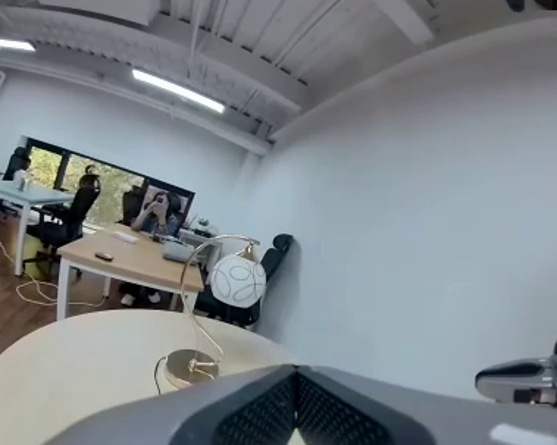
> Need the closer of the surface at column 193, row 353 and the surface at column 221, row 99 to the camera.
The surface at column 193, row 353
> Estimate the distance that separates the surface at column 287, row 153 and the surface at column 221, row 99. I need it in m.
Roughly 1.69 meters
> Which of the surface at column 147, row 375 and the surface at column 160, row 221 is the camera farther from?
The surface at column 160, row 221
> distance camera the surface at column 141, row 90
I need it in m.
Roughly 2.93 meters
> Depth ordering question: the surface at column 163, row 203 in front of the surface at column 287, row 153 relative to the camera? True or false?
True
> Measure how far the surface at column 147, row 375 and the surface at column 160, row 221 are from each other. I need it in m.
Roughly 1.75 meters
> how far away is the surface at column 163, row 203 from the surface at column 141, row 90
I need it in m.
Roughly 2.32 meters
